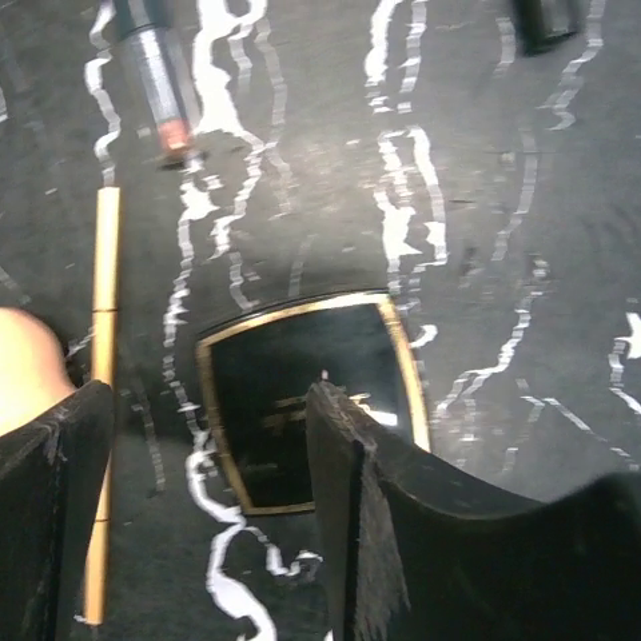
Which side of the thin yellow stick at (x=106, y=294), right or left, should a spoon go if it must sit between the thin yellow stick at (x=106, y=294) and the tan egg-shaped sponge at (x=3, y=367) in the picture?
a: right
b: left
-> b: left
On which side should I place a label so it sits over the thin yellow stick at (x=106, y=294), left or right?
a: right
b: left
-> b: left
